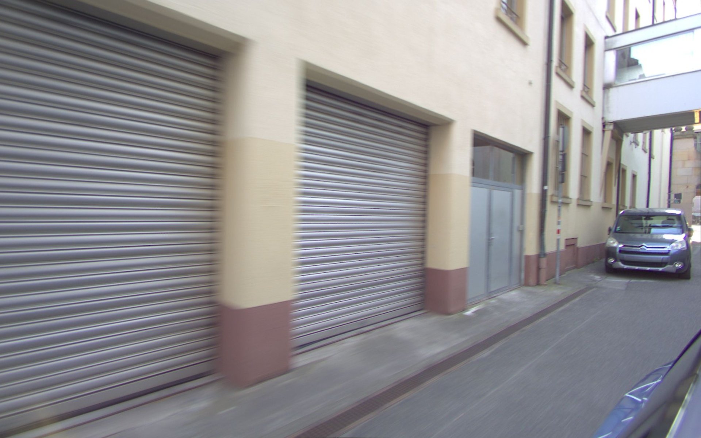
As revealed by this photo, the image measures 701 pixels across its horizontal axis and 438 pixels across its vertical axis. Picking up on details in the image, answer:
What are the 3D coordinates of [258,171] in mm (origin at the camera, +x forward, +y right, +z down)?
(3146, -760, -359)

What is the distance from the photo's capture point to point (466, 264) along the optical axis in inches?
226

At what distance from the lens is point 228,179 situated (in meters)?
3.28

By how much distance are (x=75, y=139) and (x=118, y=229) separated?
2.22ft

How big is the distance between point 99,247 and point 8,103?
1.05 m

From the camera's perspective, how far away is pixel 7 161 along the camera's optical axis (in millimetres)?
2325

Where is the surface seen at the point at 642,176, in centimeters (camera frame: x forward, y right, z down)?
(1722, 1408, -175)

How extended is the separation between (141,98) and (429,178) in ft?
13.5

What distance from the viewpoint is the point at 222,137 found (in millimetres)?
3302

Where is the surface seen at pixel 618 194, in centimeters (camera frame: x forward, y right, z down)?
(1370, 1031, -74)

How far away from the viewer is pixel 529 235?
311 inches

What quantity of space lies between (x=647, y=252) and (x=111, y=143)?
36.6 feet

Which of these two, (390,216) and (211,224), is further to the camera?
(390,216)

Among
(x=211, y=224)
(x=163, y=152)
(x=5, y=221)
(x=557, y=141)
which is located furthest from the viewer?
(x=557, y=141)

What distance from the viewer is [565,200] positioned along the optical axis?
30.4 ft

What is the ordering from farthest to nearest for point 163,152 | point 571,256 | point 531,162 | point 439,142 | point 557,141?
1. point 571,256
2. point 557,141
3. point 531,162
4. point 439,142
5. point 163,152

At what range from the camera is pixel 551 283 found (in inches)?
318

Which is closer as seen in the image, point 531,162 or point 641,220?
point 531,162

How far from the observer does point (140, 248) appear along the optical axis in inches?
114

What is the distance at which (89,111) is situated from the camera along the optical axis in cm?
262

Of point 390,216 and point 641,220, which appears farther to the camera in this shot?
point 641,220

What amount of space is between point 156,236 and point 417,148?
12.9ft

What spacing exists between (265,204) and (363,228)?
1769mm
